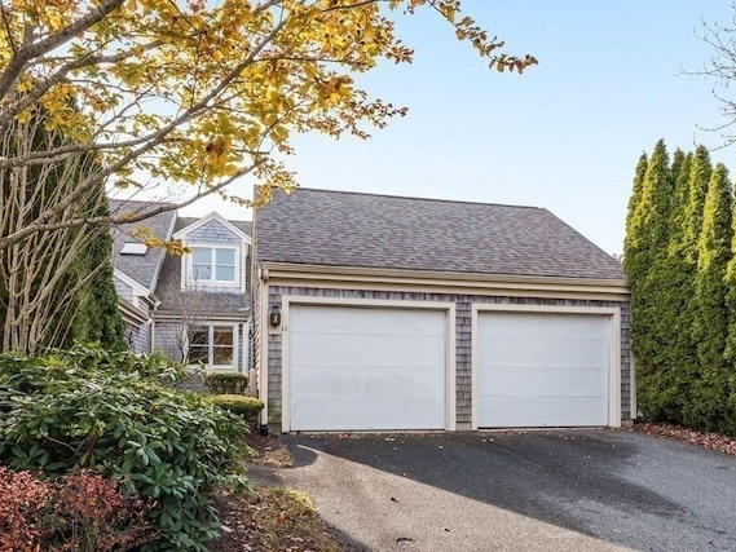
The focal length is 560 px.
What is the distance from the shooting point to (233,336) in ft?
58.1

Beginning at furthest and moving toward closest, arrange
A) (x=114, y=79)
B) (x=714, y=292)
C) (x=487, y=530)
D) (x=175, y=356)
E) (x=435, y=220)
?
(x=175, y=356)
(x=435, y=220)
(x=714, y=292)
(x=487, y=530)
(x=114, y=79)

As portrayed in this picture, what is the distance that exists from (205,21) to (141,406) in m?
2.18

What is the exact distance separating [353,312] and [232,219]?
13.5 metres

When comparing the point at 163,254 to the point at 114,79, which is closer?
the point at 114,79

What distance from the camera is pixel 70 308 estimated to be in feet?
22.4

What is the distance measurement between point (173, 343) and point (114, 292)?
9.58 metres

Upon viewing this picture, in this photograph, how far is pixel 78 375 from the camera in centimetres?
368

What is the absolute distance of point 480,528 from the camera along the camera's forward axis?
468cm

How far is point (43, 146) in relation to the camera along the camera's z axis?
6429 millimetres

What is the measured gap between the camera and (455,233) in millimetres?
11181

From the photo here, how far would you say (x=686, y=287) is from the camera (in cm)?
920

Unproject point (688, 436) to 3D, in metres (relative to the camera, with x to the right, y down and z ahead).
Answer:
(5.02, 2.51, 8.80)

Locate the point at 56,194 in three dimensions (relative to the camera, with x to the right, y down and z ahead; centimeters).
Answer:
(-341, -89, 620)

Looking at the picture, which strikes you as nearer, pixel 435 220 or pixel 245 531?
pixel 245 531

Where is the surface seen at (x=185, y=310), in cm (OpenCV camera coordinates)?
(-528, 101, 1639)

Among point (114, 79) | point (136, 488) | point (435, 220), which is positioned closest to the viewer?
point (136, 488)

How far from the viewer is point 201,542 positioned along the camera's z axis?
10.3 ft

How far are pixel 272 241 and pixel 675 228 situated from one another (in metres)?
6.84

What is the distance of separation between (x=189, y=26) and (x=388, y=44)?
3.90 ft

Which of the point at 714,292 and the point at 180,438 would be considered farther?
the point at 714,292

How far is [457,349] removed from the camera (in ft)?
30.7

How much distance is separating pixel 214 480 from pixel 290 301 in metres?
5.46
